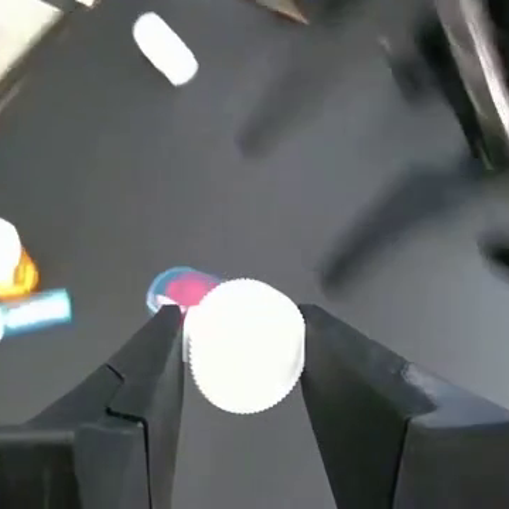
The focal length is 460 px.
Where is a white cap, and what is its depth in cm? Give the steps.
Location: (243, 327)
Opposite edges: (234, 280), (261, 410)
Span in pixels = √((261 - 234)² + (410 - 280)²) = 133 px
Physical span ≈ 2.6 cm
Distance from the camera = focal length · physical span / span in pixels = 460 · 2.6 / 133 = 9.0 cm
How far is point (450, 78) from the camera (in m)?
0.151
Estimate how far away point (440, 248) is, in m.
0.410
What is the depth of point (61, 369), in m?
0.353
